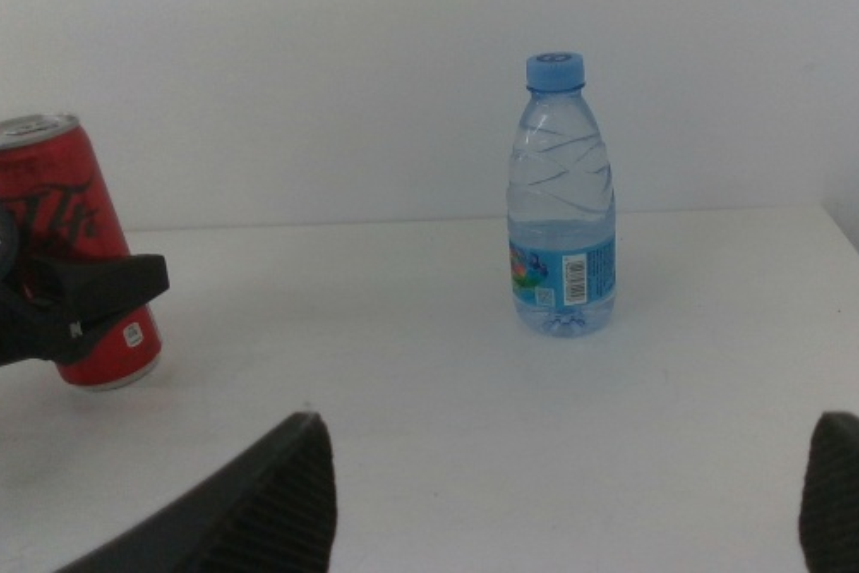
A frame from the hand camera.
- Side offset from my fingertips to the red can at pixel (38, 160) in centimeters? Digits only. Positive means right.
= -25.0
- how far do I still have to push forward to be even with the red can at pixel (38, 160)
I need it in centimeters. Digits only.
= 27.8
